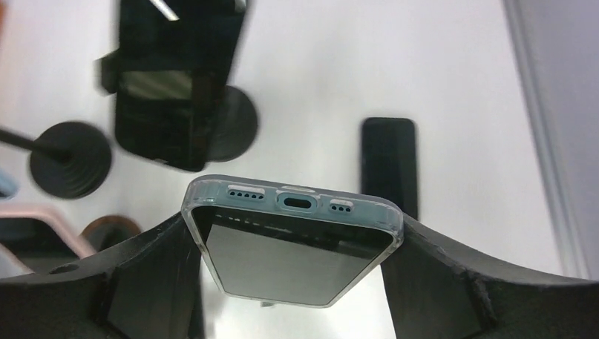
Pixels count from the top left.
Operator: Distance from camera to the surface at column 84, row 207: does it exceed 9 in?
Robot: yes
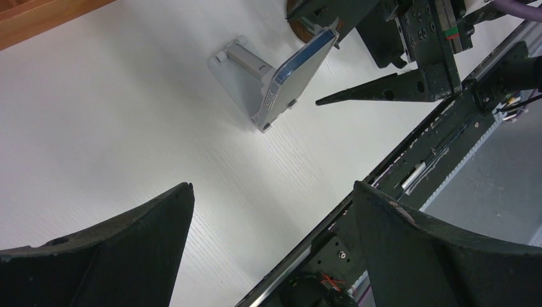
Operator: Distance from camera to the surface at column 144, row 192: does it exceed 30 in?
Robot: no
